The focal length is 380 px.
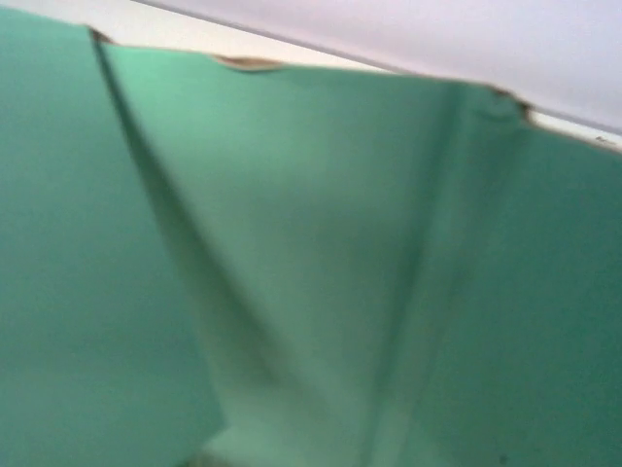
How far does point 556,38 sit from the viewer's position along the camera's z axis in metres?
0.41

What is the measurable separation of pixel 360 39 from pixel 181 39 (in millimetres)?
222

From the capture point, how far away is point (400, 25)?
46.4 centimetres

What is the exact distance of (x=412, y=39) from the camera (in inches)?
18.36

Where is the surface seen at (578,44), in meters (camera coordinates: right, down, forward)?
(0.285, -0.202, 0.403)

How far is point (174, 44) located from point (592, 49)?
0.47m

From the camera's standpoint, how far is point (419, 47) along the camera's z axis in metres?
0.47

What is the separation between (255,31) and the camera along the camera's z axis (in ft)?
1.61

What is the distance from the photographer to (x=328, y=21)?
1.600 feet

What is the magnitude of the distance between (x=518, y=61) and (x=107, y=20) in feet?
1.66

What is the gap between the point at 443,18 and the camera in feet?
1.44

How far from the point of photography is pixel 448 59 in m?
0.46

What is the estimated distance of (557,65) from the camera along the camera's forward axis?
425 millimetres

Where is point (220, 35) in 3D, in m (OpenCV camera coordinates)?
(-0.116, -0.247, 0.472)

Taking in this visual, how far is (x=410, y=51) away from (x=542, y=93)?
0.538ft

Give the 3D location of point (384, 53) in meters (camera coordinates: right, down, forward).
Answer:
(0.091, -0.227, 0.480)
